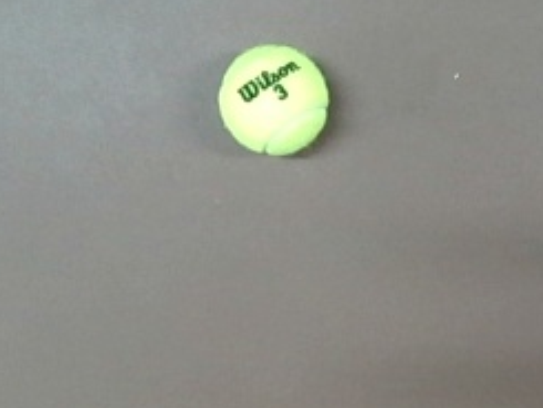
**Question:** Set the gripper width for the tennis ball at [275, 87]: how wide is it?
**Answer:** 6.7 cm

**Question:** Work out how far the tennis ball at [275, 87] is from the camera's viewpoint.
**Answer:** 51.8 cm

